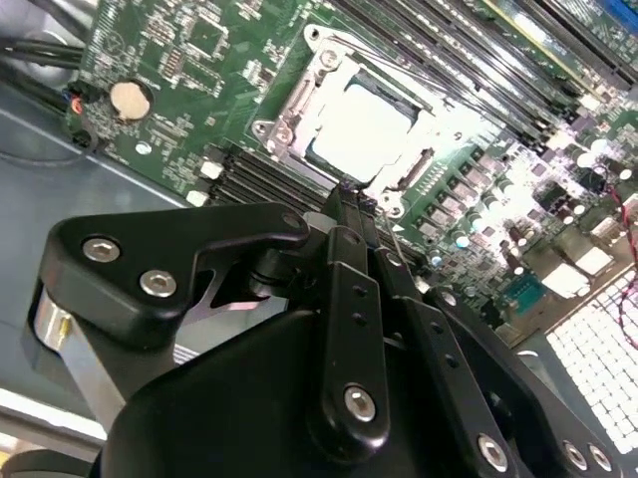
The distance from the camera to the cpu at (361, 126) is 20.8 cm.
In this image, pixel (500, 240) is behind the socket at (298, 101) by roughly 4.7 cm.
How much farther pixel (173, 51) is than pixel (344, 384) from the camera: 13.6 cm.
